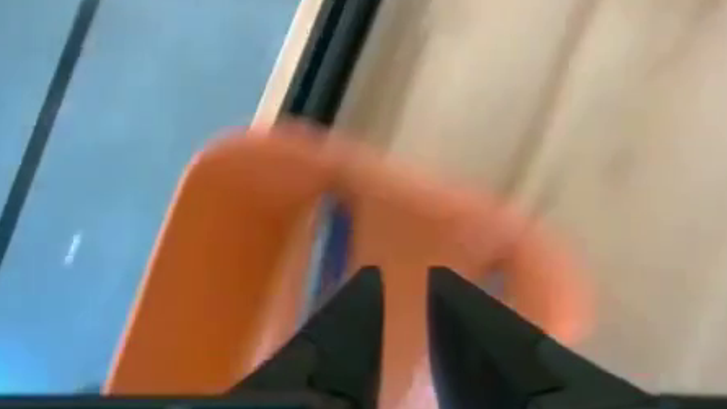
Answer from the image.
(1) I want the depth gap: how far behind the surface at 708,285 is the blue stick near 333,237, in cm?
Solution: Estimated 5.0 centimeters.
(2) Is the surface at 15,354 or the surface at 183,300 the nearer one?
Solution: The surface at 183,300.
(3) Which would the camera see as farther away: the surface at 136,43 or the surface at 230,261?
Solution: It's the surface at 136,43.
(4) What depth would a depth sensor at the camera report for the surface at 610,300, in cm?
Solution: The surface at 610,300 sits about 21.1 centimeters away.
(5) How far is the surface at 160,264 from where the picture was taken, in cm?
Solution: Roughly 21.5 centimeters from the viewpoint.
